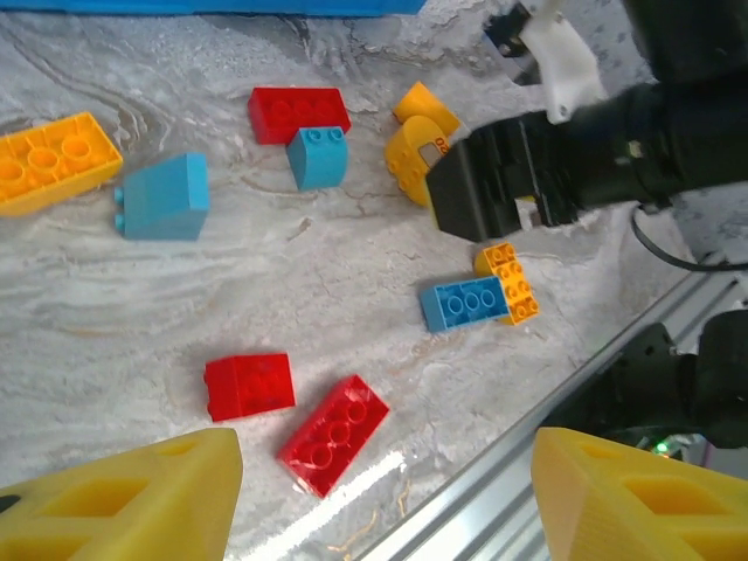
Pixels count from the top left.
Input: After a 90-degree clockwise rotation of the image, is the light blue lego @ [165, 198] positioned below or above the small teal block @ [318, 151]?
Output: Above
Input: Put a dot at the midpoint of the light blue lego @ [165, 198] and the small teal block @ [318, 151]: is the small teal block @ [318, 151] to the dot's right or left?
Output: Right
